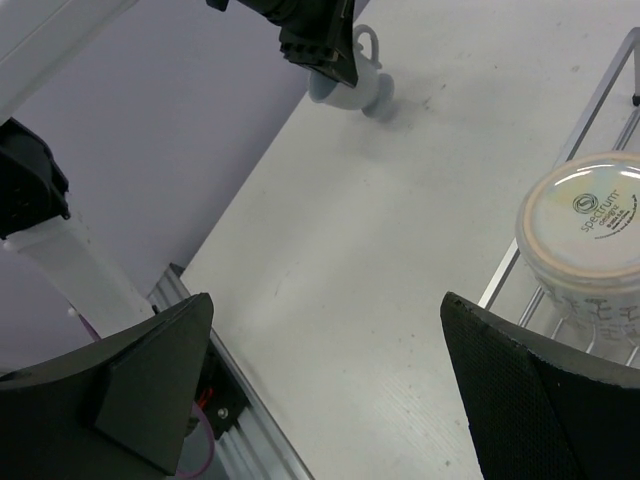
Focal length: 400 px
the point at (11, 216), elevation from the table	0.328 meters
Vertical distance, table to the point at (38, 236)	0.304 meters
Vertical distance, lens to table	0.387 meters
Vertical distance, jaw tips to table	0.277 meters
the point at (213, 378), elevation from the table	0.016 meters
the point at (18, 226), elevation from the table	0.320 meters
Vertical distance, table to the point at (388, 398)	0.000 meters
